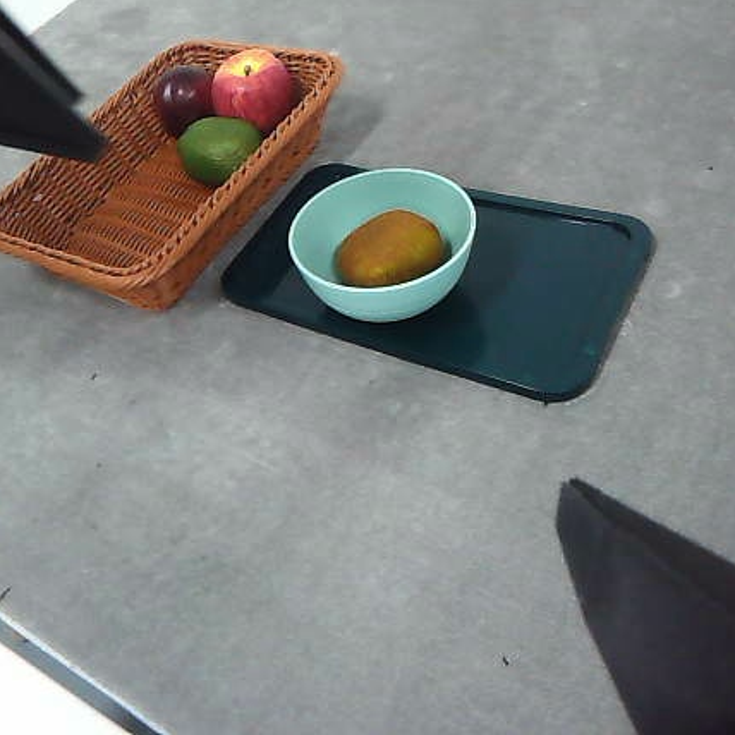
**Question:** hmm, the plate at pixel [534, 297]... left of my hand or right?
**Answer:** right

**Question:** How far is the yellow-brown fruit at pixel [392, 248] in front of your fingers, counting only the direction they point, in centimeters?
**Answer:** roughly 37.7 cm

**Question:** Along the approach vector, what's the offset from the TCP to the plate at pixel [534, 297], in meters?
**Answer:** roughly 0.367 m

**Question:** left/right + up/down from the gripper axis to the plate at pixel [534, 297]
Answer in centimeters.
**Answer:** right: 16.9 cm, down: 9.5 cm

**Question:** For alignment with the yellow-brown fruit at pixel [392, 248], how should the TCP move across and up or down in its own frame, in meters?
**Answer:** right: 0.077 m, down: 0.065 m

